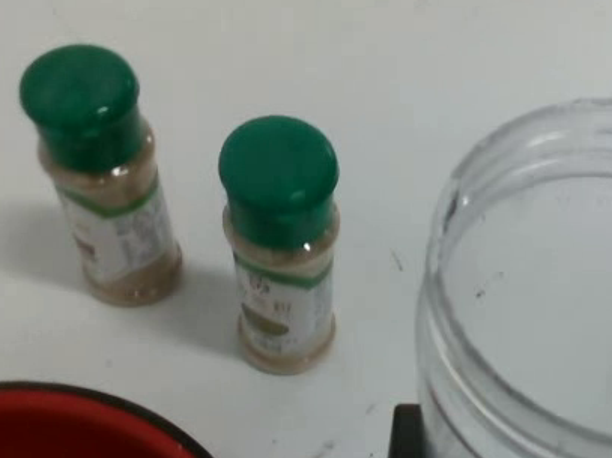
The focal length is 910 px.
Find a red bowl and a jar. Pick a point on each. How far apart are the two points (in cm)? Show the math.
Red bowl: at (11, 437), depth: about 28.1 cm
Jar: at (278, 162), depth: about 27.5 cm
Offset across the image: about 11.7 cm
Depth offset = 28.1 - 27.5 = 0.6 cm
Straight-line distance = sqrt(offset across the image^2 + depth offset^2) = sqrt(11.7^2 + 0.6^2) = 11.7 cm
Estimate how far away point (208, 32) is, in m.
0.456
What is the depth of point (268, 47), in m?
0.455
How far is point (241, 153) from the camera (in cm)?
27.5
